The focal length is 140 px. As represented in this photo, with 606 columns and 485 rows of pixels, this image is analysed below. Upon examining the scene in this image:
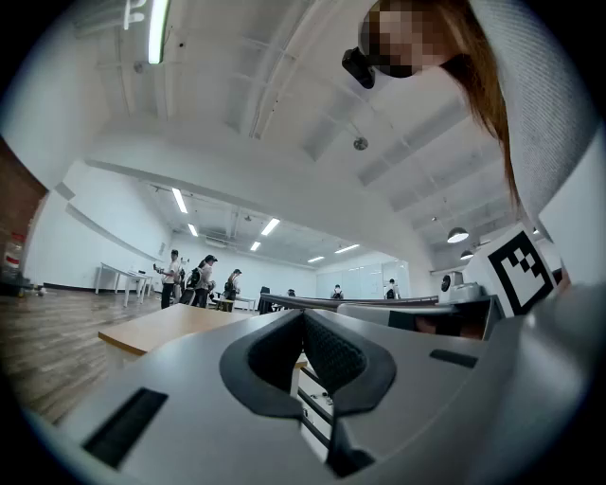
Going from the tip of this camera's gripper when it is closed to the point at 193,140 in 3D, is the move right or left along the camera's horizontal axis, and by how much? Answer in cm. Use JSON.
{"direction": "left", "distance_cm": 172.5}

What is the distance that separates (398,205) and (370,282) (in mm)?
3158

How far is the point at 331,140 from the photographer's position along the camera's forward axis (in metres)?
2.380

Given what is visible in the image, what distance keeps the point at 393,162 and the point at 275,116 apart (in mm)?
2650

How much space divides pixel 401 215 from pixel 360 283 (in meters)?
3.112

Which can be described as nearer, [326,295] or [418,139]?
[418,139]

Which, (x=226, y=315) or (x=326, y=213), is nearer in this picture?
(x=226, y=315)

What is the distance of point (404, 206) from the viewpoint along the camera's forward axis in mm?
3804

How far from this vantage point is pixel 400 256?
3924 mm

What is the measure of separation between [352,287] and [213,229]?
6720mm

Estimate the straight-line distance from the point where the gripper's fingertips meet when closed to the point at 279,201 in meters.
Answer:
2.227

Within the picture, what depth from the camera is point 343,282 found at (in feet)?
19.607

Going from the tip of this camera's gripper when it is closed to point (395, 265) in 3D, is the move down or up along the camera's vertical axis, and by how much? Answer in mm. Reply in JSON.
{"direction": "down", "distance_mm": 915}

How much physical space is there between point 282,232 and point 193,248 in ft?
13.767

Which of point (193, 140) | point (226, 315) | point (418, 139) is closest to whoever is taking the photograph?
point (226, 315)

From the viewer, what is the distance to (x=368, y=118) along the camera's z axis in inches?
80.21

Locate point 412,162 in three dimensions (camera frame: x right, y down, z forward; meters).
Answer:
(2.631, -1.895, 2.698)

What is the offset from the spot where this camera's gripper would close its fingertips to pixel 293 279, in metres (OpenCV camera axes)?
(-0.471, 1.767, 6.434)

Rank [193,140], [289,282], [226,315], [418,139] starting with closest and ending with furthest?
[226,315]
[193,140]
[418,139]
[289,282]

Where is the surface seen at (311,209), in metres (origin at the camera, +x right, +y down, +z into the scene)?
(0.159, -0.553, 2.490)

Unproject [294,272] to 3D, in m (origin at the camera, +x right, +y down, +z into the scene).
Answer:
(-0.380, 1.488, 6.687)

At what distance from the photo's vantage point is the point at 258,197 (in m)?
2.036

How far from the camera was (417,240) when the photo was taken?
15.878ft

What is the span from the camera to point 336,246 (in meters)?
6.770

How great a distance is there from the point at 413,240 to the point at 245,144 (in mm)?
5931

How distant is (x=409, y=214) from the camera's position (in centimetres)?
434.0
